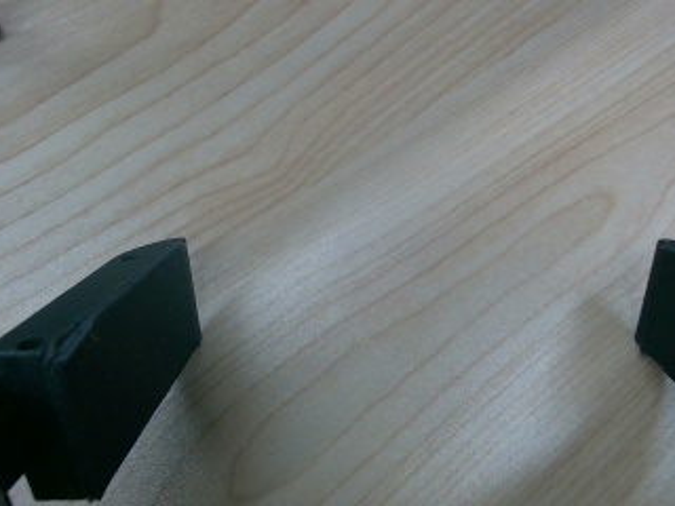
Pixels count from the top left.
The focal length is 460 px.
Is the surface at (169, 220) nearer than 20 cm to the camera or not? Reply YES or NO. YES
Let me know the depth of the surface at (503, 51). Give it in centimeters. Around 12.6 cm.
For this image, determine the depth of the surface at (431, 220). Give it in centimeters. 10.4 cm, roughly.
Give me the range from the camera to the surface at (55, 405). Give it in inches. Around 2.1 in.
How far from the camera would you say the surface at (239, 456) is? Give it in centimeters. That's 8.9 cm.
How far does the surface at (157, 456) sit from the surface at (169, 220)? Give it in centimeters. Around 4.7 cm, point to point.
